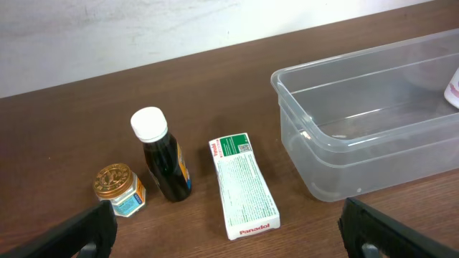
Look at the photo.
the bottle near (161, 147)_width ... 1.4 inches
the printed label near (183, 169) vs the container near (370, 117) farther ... the container
